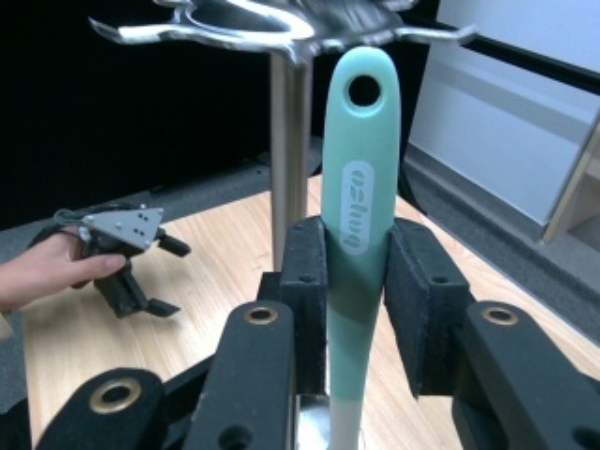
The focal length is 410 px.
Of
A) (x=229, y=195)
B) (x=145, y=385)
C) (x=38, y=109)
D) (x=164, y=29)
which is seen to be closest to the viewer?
(x=145, y=385)

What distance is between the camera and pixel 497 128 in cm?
153.5

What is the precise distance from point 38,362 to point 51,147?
1.132m

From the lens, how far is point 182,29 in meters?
0.138

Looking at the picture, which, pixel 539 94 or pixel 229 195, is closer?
pixel 539 94

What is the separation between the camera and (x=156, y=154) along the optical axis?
1.625 meters

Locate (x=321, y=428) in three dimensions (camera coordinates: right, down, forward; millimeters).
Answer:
(23, 207, 413)

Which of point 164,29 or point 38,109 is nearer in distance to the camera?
point 164,29

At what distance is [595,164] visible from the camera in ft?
4.259

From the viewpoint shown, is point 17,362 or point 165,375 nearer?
point 165,375

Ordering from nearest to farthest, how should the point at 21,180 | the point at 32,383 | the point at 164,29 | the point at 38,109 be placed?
the point at 164,29 → the point at 32,383 → the point at 38,109 → the point at 21,180

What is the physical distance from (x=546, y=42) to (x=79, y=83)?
1.506 m

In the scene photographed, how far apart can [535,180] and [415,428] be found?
135.7 cm

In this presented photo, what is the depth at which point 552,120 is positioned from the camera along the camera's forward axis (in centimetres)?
134.5

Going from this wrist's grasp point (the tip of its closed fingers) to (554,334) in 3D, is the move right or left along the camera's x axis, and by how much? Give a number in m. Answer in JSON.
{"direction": "right", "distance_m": 0.310}

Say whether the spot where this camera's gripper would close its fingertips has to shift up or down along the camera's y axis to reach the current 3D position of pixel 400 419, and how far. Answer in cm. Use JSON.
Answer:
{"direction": "down", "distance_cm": 19.8}

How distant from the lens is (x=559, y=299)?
1.329 m

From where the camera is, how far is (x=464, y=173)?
1.754m

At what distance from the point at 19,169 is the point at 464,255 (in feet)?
4.643

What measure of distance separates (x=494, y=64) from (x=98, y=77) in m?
1.379

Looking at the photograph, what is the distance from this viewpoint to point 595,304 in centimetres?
130.7

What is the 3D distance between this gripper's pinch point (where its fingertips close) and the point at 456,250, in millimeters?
563

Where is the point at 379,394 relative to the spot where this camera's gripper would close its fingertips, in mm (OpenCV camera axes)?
(74, 180, 332)

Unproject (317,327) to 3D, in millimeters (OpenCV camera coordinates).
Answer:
(3, 19, 77)

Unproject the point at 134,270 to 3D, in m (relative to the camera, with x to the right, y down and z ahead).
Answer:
(-0.236, 0.065, 0.593)

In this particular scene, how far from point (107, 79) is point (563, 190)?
5.307 feet

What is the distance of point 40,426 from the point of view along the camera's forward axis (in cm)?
42.2
